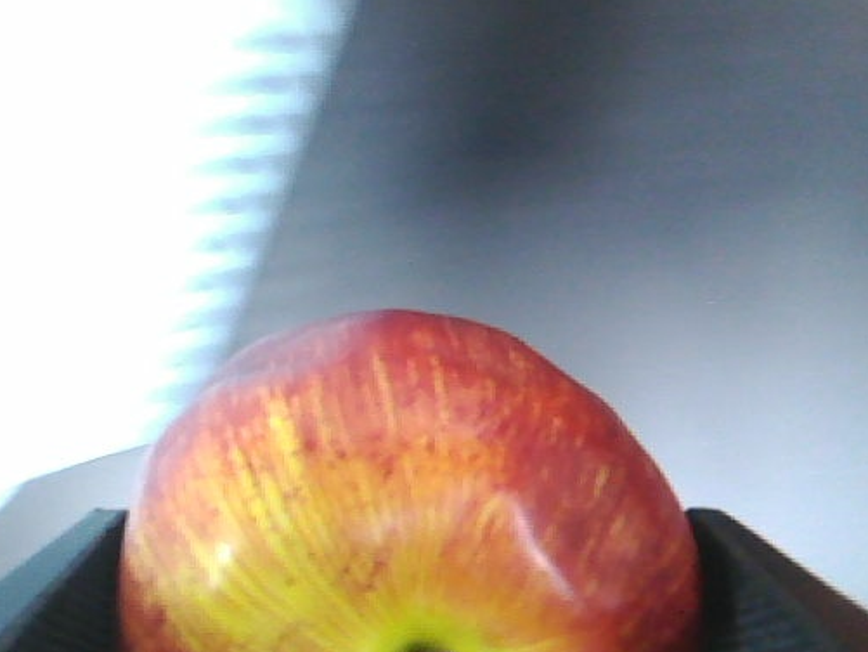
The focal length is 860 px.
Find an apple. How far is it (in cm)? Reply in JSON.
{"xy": [409, 578], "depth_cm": 9.5}
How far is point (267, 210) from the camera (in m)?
0.294
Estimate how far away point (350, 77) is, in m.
0.294
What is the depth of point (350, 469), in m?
0.097
